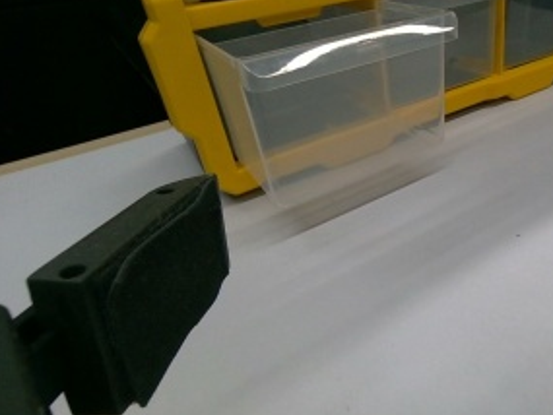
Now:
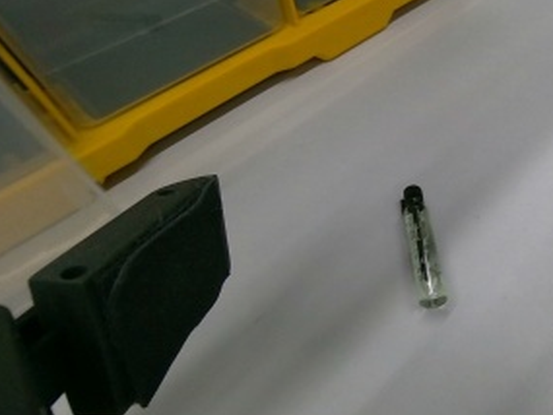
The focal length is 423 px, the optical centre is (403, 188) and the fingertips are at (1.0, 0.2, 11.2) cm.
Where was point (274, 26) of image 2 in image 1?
[486, 73]
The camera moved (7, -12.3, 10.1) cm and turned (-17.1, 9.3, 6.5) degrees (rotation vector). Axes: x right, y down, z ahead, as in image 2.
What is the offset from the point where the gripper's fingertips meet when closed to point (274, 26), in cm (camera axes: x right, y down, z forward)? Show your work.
Match in image 1: (486, 73)
Lens distortion: small
Corrected for the turn = (486, 73) rotated by (17.1, -9.3, -6.5) degrees = (400, -82)
Disparity in x = 400 - 274 = 126 px
Pixels from centre = 400 - 403 = -3 px
Depth = (focal length * move right - pixels from centre * move ahead) / disparity = (423 * 7 - (-3) * 10.1) / 126 = (2961 - (-30.3)) / 126 = 2991.3 / 126 = 23.7 cm
Right of the camera = (x - centre x) * depth / focal length = (274 - 403) * 23.7 / 423 = -7.2 cm
Down from the camera = (y - centre y) * depth / focal length = (26 - 188) * 23.7 / 423 = -9.1 cm
From the fingertips = (right, down, depth) - fingertips = (-7.2, -9.1, 23.7) - (1.0, 0.2, 11.2) = (-8.2, -9.3, 12.5) cm
Would the fingertips close on that exact spot? no
